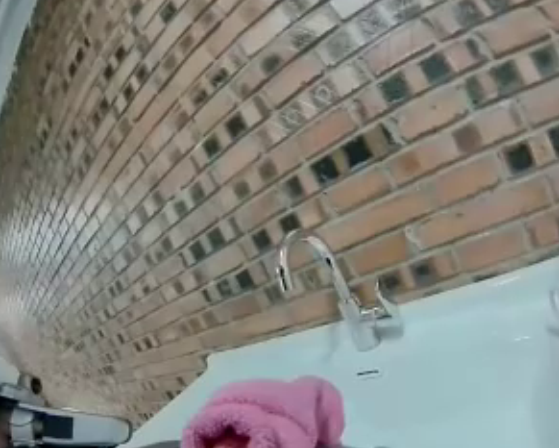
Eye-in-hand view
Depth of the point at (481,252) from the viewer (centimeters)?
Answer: Estimated at 45.6 centimeters.
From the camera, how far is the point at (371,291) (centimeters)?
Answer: 55.9 centimeters from the camera.
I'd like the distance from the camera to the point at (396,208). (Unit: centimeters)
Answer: The point at (396,208) sits about 51.6 centimeters away.
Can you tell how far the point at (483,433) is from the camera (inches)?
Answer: About 12.1 inches.
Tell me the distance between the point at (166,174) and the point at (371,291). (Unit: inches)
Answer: approx 23.0 inches
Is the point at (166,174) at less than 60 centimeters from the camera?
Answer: No
